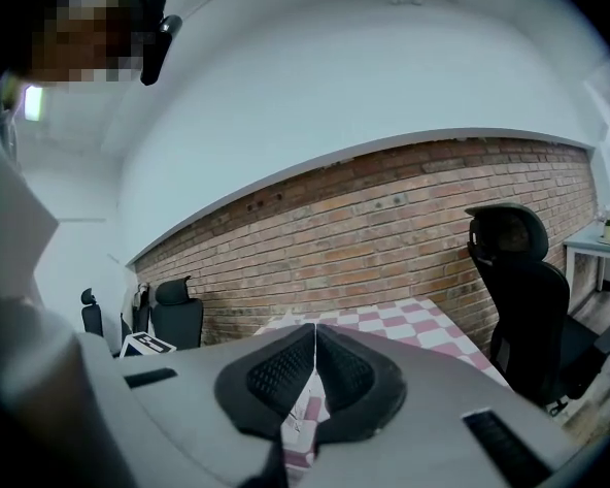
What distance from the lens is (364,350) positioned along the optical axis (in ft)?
0.220

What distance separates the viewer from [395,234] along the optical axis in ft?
2.026

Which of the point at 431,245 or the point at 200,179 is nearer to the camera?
the point at 431,245

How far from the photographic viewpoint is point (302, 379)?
0.083 meters

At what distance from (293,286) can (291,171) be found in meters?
0.548

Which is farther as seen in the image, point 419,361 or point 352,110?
point 352,110

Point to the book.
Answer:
(296, 420)

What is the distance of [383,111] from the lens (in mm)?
474

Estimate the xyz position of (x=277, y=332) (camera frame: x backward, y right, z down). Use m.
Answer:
(-0.093, -0.018, 0.057)

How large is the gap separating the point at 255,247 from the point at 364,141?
2.378ft

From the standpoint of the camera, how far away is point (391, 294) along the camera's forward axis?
632 millimetres

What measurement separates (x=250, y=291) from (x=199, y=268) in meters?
0.483

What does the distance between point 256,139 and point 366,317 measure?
944mm

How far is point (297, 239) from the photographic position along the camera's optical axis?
763 mm

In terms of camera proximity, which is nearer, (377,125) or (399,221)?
(377,125)

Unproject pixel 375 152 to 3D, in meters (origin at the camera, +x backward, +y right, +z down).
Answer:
(-0.617, 0.319, -0.425)

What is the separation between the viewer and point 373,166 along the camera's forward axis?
2.056ft

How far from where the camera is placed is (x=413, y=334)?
37.9cm
